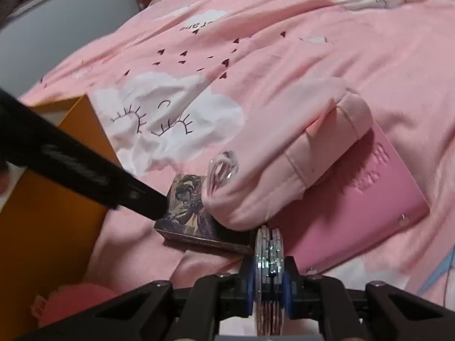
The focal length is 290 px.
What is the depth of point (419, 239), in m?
0.146
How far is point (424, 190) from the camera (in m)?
0.151
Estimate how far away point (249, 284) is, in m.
0.097
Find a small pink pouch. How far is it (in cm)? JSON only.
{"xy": [290, 141], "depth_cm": 14.4}
